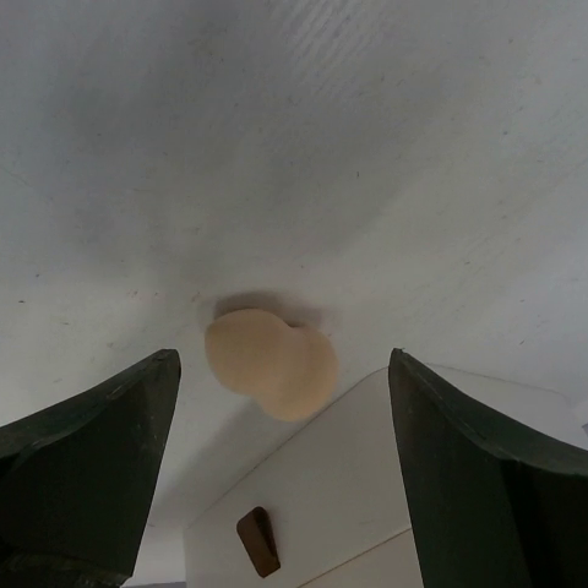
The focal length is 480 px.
(1) if the fingers only open to 5.2cm, is the tan sponge narrow enough for them? True or false?
Solution: True.
(2) To get to the drawer box at <322, 483>, what vertical direction in the photo does the tan sponge need to move in?
Solution: Down.
(3) Tell me whether the drawer box at <322, 483> has to head closer to the camera or farther from the camera to reach the tan sponge.
Solution: Closer.
